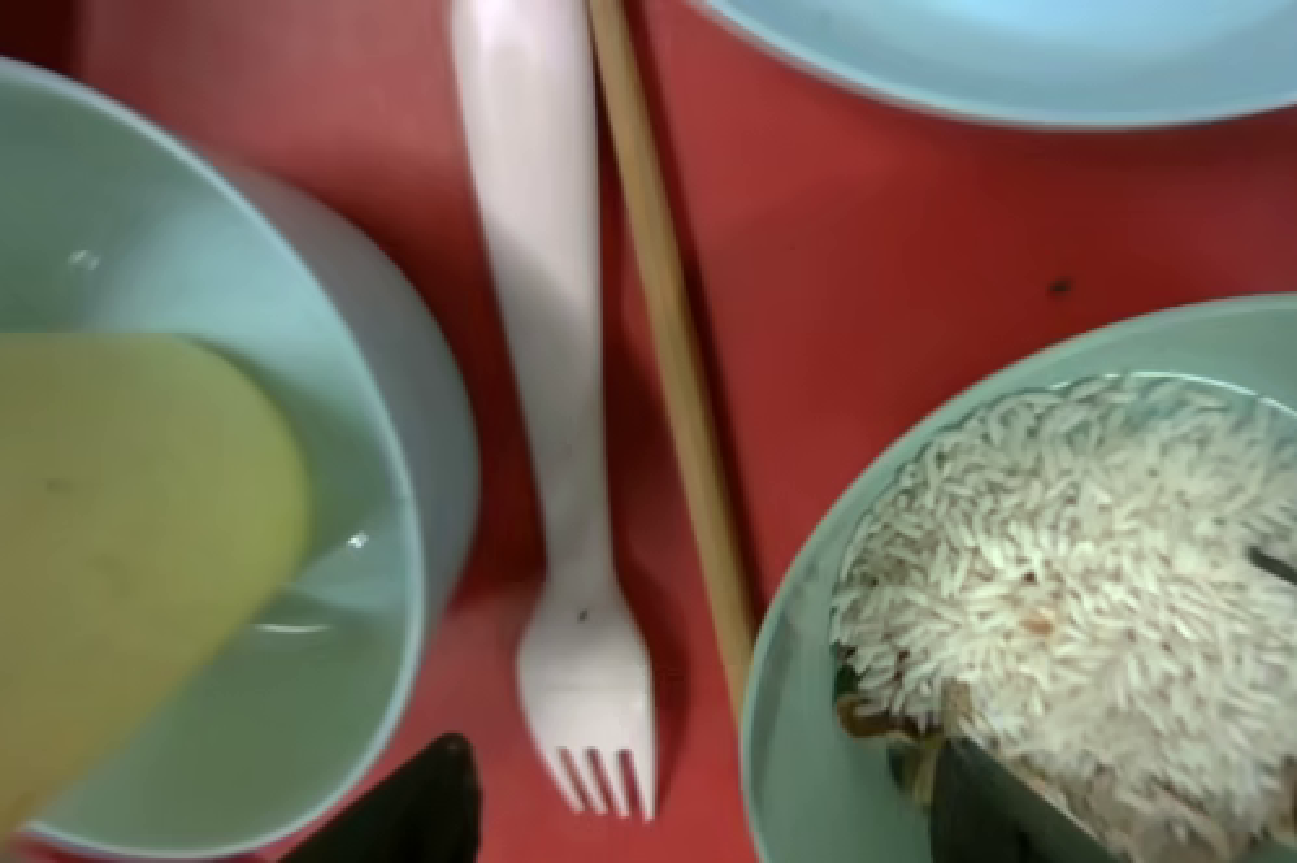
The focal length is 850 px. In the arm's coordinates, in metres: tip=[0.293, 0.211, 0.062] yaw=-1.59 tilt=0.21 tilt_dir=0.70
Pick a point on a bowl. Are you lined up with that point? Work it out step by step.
Bowl: pixel (68, 224)
Going straight down, the gripper lands at: (753, 567)
Offset right in the image ≈ -0.116 m
Offset up in the image ≈ 0.060 m
Image right, in the arm's axes = (cos(yaw), sin(yaw)) = (cos(-1.59), sin(-1.59)) = (-0.019, -1.000)
Image up, in the arm's axes = (-sin(yaw), cos(yaw)) = (1.000, -0.019)
Move = offset right * image right + offset up * image up = -0.116 * (-0.019, -1.000) + 0.060 * (1.000, -0.019) = (0.062, 0.115) m
New position = tip + move = (0.293, 0.211) + (0.062, 0.115) = (0.355, 0.326) m
Distance to move = sqrt(0.062^2 + 0.115^2) = 0.131 m
Lined up (within 0.02 m)? 0.131 >= 0.02, so no
